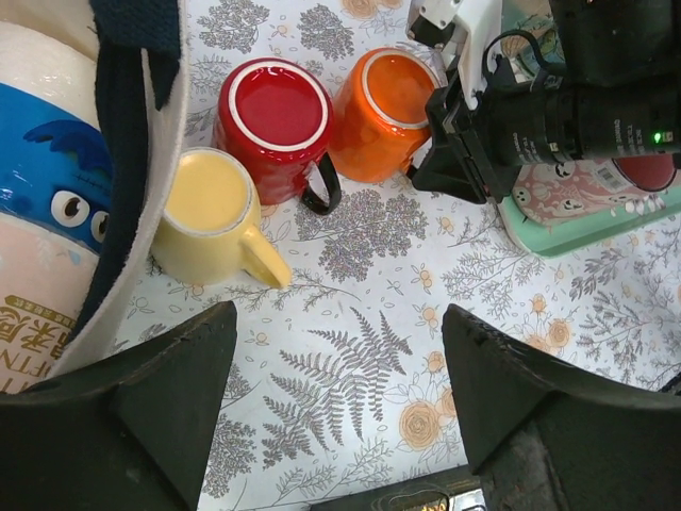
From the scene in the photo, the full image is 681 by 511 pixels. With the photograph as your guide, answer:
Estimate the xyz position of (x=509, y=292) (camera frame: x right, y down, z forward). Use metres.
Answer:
(0.172, 0.034, 0.425)

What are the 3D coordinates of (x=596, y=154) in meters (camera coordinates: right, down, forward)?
(0.161, -0.066, 0.260)

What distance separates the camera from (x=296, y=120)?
29.0cm

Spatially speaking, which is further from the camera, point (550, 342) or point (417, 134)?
point (550, 342)

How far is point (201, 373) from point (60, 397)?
5.0 cm

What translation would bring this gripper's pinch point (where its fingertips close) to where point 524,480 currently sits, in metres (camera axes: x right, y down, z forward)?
(0.038, 0.025, -0.067)

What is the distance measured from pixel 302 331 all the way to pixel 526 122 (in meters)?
0.228

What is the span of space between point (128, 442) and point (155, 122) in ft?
0.284

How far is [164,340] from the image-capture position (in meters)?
0.106

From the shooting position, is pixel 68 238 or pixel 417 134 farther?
pixel 417 134

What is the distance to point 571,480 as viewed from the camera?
66mm

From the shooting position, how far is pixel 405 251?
39.5 centimetres

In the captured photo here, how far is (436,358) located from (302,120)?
0.784 feet

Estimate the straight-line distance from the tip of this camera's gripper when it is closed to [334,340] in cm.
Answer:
21.2

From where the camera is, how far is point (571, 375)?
8.4 centimetres

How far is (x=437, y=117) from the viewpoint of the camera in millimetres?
290

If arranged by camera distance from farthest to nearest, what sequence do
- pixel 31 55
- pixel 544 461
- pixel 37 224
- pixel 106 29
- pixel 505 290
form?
pixel 505 290, pixel 31 55, pixel 37 224, pixel 106 29, pixel 544 461

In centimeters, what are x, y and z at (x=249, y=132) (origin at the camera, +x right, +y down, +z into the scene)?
(-6.2, -8.5, 27.7)

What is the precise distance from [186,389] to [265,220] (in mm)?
263

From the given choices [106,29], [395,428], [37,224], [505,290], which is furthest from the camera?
[505,290]

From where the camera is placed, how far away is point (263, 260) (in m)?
0.276

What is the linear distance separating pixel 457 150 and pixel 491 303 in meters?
0.177

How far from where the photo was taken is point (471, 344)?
0.115 metres

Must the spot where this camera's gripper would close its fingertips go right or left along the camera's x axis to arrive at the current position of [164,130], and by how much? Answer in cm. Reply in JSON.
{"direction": "left", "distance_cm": 4.6}

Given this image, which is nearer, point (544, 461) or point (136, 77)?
point (544, 461)

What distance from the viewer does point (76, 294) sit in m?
0.200

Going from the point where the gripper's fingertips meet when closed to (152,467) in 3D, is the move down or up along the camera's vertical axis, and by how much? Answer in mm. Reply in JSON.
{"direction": "down", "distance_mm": 24}
